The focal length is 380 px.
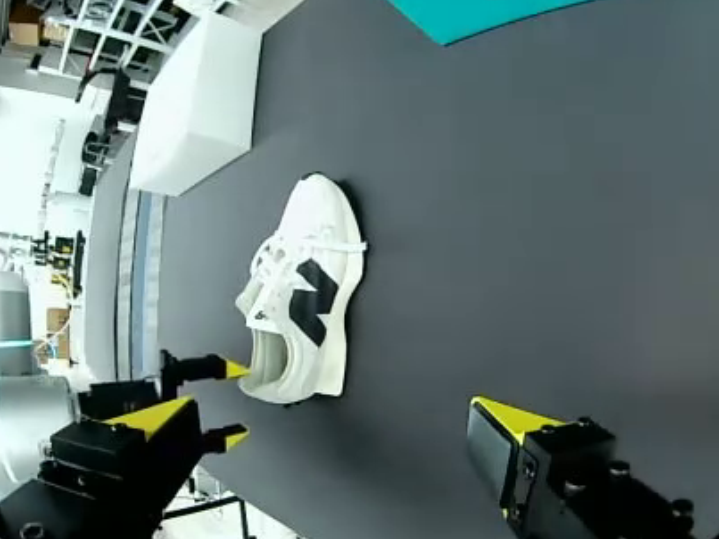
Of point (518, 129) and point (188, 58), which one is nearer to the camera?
point (518, 129)

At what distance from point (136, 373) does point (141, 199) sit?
643 millimetres

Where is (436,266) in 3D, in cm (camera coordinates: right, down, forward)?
(8.2, -0.3, 39.5)

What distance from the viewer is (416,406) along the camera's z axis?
0.393 metres

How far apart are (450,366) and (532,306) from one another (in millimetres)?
107

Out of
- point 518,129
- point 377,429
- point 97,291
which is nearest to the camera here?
point 518,129

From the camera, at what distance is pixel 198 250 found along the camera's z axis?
780 millimetres

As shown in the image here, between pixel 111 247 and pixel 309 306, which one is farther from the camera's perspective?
pixel 111 247

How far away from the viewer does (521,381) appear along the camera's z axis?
320mm

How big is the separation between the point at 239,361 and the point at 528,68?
0.627 metres

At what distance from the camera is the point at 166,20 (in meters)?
3.235

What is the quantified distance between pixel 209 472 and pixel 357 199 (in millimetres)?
680

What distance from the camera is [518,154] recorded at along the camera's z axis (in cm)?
33.8

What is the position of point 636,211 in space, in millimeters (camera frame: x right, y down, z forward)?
(242, -50, 259)

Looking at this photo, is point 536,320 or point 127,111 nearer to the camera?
point 536,320

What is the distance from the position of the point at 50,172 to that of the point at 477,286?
433.5 cm

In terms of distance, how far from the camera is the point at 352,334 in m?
0.465

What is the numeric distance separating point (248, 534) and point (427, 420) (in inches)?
87.14

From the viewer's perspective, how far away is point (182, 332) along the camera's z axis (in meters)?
0.817

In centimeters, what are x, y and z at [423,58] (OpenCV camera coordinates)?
(8.6, -26.9, 41.9)

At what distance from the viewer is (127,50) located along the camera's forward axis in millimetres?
3335

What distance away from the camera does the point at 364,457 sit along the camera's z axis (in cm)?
43.2

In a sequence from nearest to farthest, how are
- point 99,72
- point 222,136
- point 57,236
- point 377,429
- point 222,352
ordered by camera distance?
point 377,429, point 222,136, point 222,352, point 99,72, point 57,236
